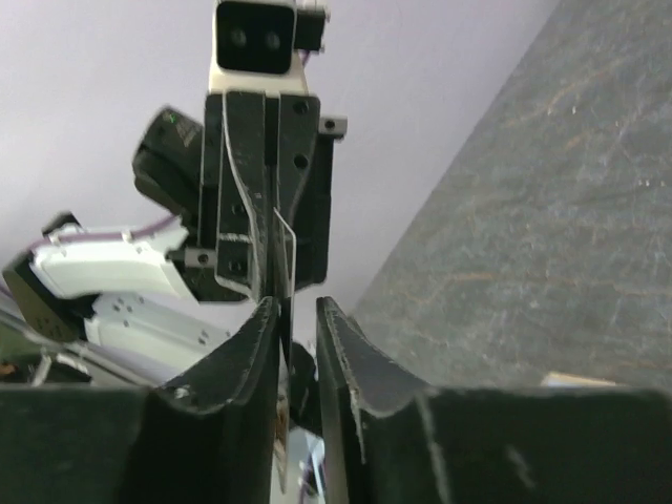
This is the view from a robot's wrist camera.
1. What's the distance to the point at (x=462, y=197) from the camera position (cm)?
about 65.6 cm
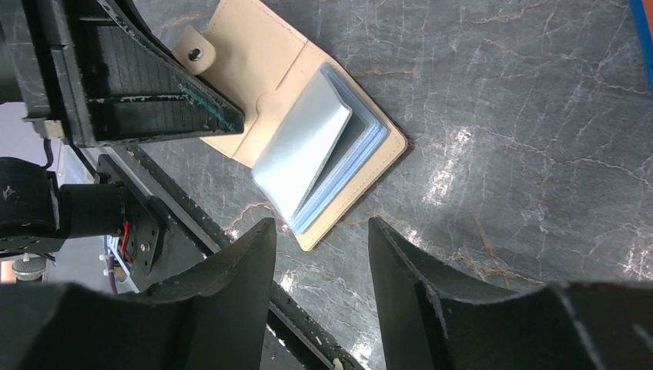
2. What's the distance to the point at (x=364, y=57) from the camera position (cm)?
about 20.5 cm
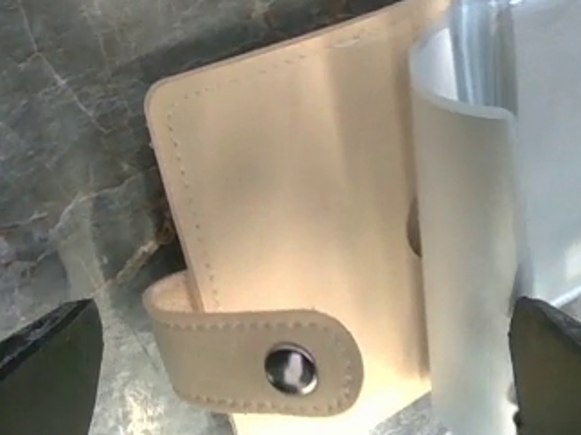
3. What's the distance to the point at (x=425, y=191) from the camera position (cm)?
about 15.7 cm
